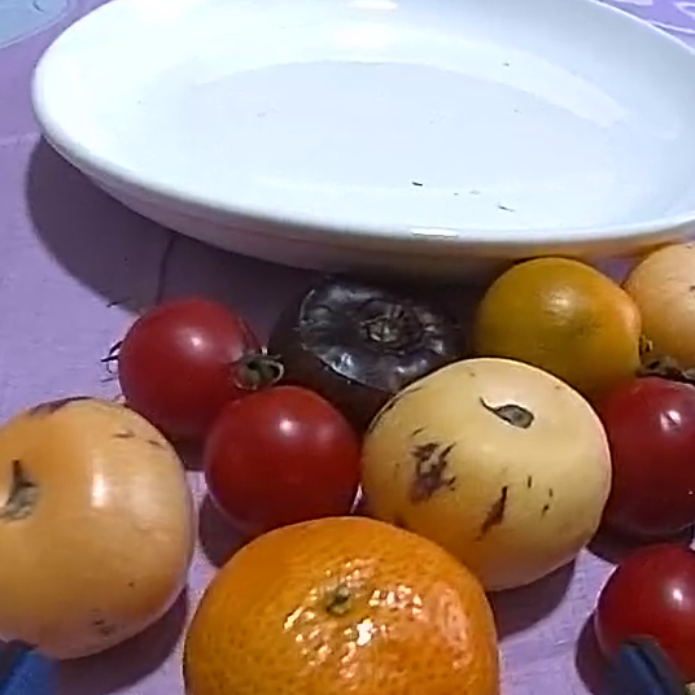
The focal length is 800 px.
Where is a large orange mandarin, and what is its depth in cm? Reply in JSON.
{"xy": [340, 647], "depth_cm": 10.1}
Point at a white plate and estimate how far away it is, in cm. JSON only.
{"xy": [383, 114], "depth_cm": 27.8}
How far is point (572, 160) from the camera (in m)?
0.261
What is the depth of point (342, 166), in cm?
24.7
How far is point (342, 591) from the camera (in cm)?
10.6
